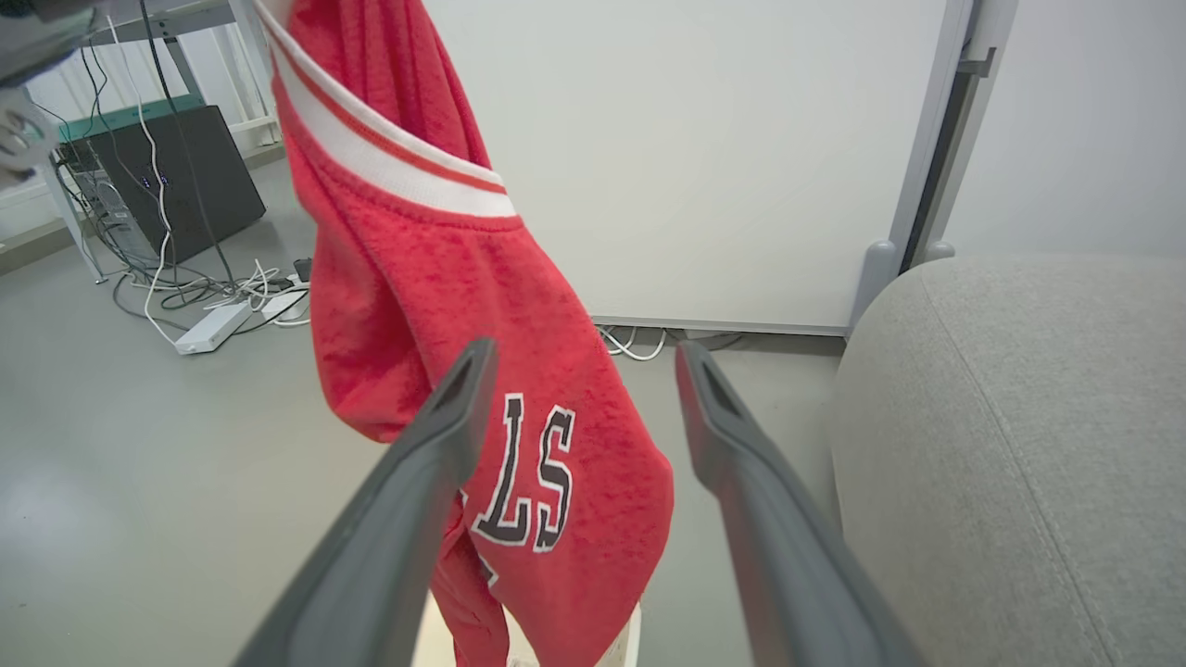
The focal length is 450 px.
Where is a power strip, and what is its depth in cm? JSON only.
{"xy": [211, 326], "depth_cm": 111.2}
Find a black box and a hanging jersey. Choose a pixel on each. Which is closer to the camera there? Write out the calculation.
Black box: pixel (177, 176), depth ≈ 151.1 cm
Hanging jersey: pixel (445, 279), depth ≈ 13.2 cm
Compare the depths: 13.2 < 151.1
Closer to the camera: hanging jersey
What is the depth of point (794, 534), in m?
0.062
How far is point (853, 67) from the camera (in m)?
0.566
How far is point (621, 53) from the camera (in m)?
0.619
